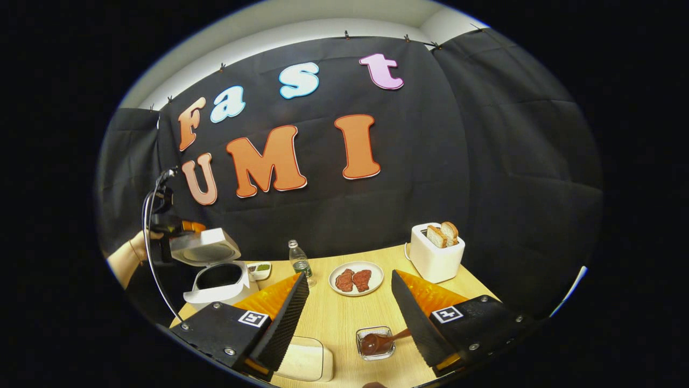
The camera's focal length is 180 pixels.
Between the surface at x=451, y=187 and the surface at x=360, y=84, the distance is 707 mm.
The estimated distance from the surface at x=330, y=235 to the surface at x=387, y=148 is 512 mm.
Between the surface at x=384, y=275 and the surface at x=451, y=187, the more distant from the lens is the surface at x=451, y=187.
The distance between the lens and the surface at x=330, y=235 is 789 mm.
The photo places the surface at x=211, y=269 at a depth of 429 mm.
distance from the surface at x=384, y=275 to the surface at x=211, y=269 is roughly 646 mm
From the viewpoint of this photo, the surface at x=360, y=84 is 596 mm away.
